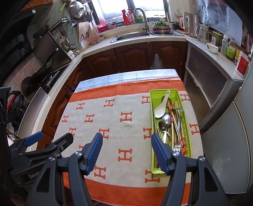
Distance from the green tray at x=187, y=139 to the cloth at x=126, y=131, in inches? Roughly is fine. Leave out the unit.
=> 8
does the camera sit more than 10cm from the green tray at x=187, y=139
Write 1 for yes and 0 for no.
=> 1
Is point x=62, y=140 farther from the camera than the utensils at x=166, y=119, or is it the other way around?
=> utensils at x=166, y=119
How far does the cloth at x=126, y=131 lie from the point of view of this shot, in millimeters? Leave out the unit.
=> 343
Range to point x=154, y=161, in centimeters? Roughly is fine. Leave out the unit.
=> 24
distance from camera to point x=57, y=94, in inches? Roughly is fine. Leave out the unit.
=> 21
